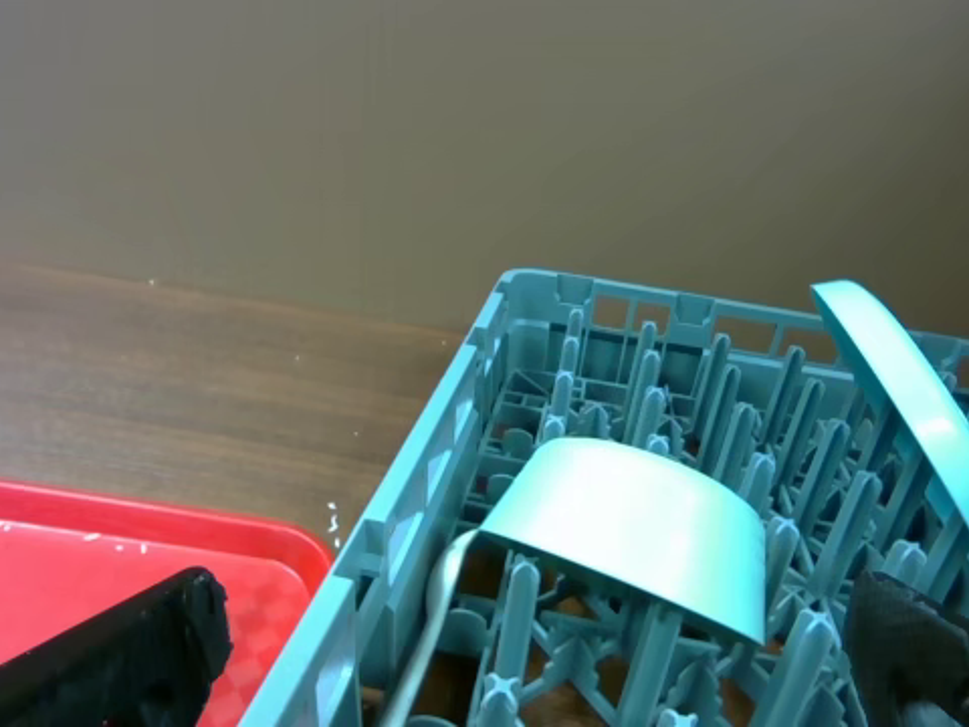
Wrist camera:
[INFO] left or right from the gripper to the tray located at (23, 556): Left.
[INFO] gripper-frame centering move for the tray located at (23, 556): 25 cm to the left and 15 cm down.
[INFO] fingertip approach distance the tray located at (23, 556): 17 cm.
